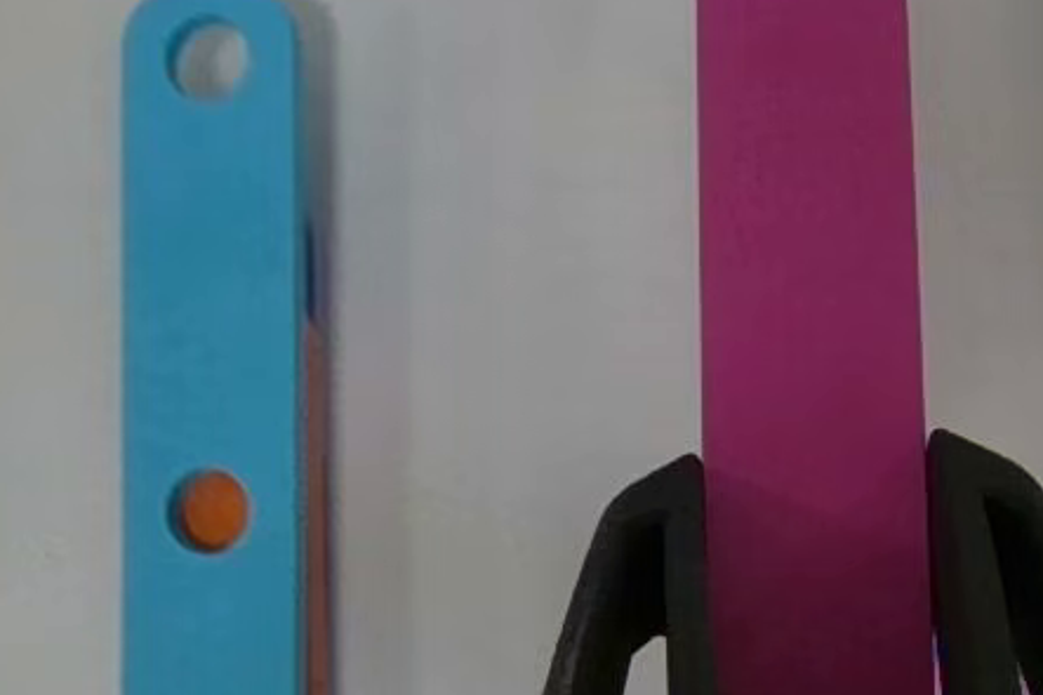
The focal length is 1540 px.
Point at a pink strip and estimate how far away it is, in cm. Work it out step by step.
Position in the image: (806, 104)
Opposite edges: (702, 383), (920, 374)
Span in pixels = √((920 - 702)² + (383 - 374)²) = 218 px
True span ≈ 1.8 cm
Distance from the camera = focal length × true span / span in pixels = 1540 × 1.8 / 218 = 12.7 cm
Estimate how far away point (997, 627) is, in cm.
11.1
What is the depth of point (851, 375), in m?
0.127
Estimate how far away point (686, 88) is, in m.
0.176
